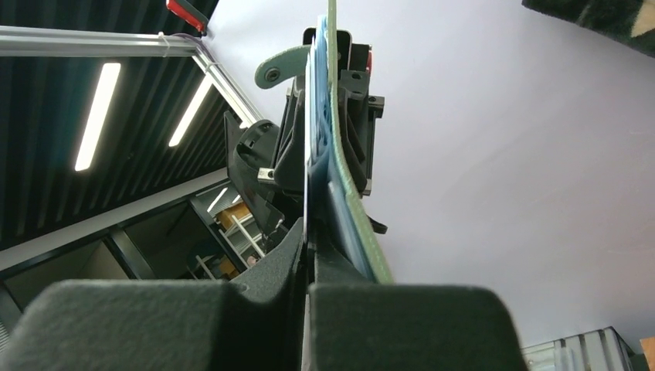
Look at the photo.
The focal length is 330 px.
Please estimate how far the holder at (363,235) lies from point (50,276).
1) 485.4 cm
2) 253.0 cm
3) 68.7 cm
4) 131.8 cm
1
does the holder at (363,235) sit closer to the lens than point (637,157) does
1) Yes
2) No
1
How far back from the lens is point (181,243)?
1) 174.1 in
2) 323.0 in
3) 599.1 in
1
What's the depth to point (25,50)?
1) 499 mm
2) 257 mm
1
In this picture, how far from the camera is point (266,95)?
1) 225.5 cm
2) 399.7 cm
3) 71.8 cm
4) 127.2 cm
3
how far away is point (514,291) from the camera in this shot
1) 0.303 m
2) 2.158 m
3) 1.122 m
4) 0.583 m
4
